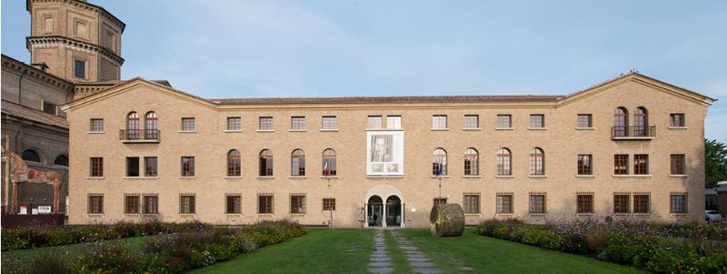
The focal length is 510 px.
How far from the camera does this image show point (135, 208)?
42.3 m

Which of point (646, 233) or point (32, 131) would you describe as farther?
point (32, 131)

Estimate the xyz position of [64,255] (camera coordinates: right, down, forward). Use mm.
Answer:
(-9554, 3781, 16438)

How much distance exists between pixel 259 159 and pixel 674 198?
33.2m

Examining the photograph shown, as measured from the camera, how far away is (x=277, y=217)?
41312mm

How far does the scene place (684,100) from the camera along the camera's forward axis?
40.6 metres

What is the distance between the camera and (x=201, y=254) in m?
17.0

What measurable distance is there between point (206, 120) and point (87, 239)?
18.3m

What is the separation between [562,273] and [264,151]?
101ft

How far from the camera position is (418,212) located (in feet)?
134

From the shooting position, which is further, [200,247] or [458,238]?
[458,238]

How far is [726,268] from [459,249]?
29.8 ft

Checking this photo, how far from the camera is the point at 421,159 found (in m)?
41.1

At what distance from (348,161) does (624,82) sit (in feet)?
74.5

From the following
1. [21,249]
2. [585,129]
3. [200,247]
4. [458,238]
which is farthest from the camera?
[585,129]

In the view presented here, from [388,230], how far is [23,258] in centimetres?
2263

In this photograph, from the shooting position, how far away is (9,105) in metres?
44.6

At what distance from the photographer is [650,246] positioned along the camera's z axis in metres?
16.6

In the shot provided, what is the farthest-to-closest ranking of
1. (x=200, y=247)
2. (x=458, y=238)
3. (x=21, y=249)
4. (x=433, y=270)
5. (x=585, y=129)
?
(x=585, y=129) > (x=458, y=238) > (x=21, y=249) > (x=200, y=247) > (x=433, y=270)

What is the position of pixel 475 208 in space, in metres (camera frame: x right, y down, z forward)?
(8.94, 5.72, 40.91)

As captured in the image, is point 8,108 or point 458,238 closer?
point 458,238

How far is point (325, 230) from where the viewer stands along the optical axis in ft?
116

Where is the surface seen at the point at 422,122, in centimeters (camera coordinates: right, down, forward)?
(471, -117, 4125)
